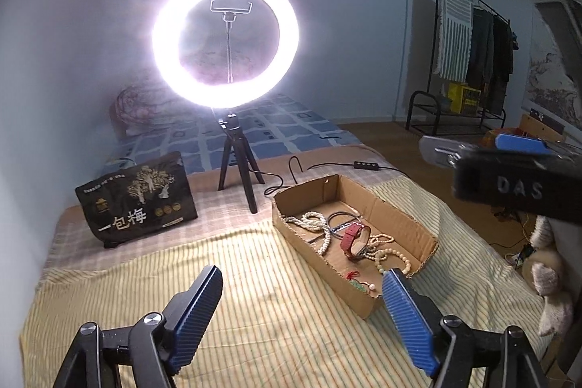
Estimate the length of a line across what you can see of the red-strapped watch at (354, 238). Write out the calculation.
True size ~ 5.8 cm
Edges: (347, 257), (361, 223)
Size in pixels = sqrt((361 - 347)**2 + (257 - 223)**2) = 37 px
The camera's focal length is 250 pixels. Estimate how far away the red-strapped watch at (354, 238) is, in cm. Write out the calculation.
Depth = focal length * true size / size in pixels = 250 * 5.8 / 37 = 39.2 cm
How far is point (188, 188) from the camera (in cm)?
44.9
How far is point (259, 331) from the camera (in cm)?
29.8
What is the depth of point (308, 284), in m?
0.362
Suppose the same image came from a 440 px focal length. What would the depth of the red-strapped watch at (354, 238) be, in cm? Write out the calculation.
Depth = focal length * true size / size in pixels = 440 * 5.8 / 37 = 69.0 cm
